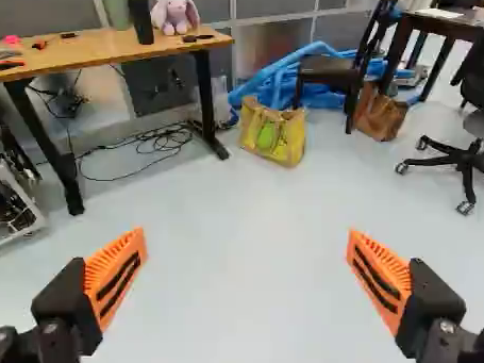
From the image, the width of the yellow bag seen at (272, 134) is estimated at 0.30 metres.
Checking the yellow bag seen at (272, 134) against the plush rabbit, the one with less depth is the plush rabbit.
